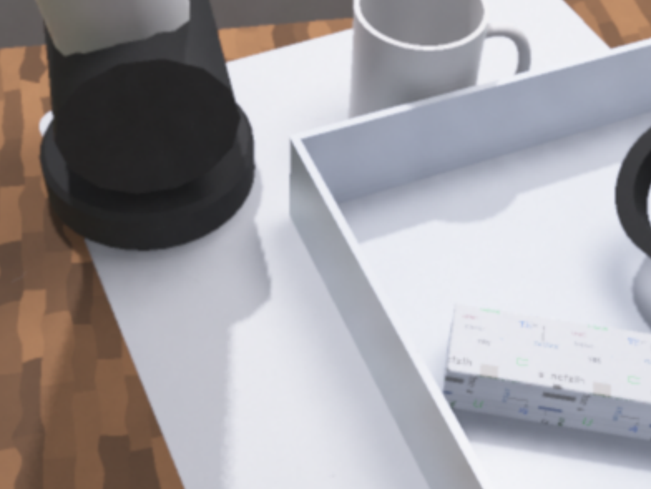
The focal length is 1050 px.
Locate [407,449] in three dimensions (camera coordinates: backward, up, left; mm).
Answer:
(-598, -114, -46)

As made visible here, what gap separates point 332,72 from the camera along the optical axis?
800 mm

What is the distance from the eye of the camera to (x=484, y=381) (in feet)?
1.917

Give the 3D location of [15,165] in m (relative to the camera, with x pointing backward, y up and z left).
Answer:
(-0.730, 0.055, 0.212)

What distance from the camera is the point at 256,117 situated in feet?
2.513

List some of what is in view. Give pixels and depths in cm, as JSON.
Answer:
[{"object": "box", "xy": [615, 381], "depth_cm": 58.0}]

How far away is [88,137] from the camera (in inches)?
23.97

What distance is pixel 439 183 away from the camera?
72.4 centimetres

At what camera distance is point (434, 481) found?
22.50 inches

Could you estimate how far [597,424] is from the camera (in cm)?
59.7

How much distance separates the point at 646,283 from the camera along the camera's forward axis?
673mm
